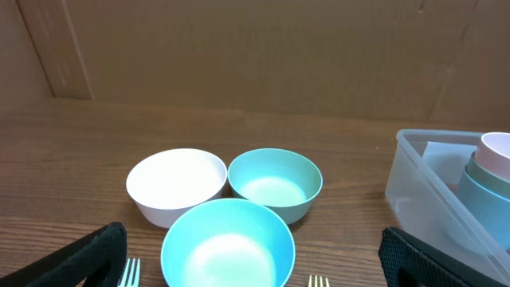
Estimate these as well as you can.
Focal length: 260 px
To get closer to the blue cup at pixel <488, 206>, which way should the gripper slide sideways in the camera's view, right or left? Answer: Right
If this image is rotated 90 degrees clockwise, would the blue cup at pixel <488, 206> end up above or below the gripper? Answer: Below
